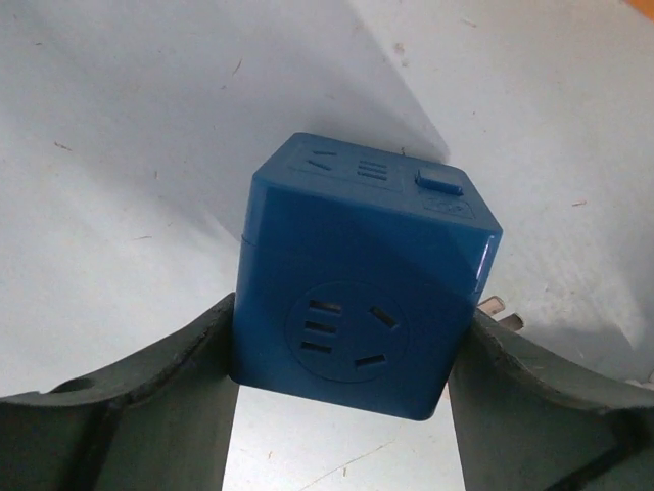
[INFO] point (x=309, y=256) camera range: 10cm.
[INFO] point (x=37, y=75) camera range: 15cm.
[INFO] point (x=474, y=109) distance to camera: 14cm.
